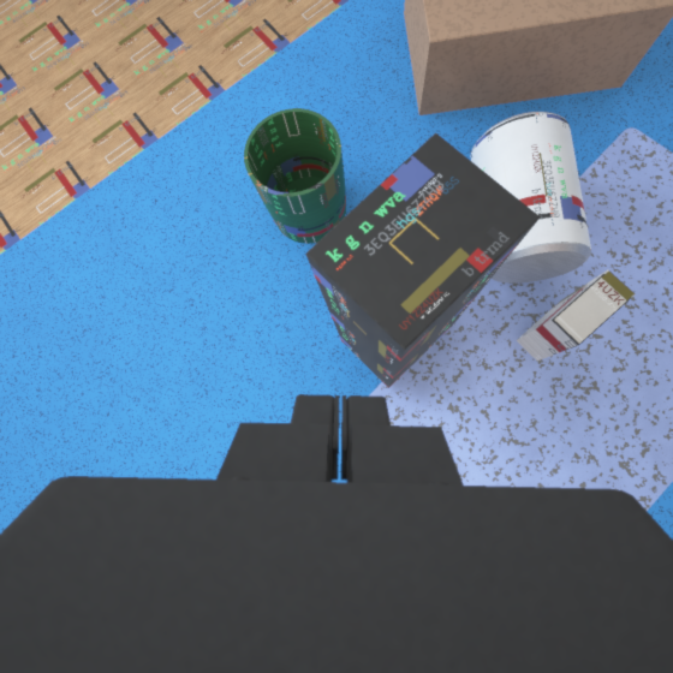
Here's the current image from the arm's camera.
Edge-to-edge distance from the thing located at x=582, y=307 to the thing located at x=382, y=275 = 52 millimeters
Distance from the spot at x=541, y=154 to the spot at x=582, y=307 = 113 millimeters
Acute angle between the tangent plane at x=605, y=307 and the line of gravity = 90°
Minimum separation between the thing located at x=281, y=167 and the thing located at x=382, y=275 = 74 millimeters
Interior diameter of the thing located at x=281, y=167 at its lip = 66 millimeters
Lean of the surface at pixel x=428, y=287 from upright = 90°
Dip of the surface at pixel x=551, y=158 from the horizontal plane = 10°
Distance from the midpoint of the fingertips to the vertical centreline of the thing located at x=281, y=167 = 194 millimeters
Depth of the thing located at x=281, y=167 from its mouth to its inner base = 81 millimeters
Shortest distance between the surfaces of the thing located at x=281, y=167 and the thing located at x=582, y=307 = 179 millimeters
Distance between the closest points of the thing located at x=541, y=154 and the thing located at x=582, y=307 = 16 millimeters
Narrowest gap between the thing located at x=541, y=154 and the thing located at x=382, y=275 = 40 millimeters
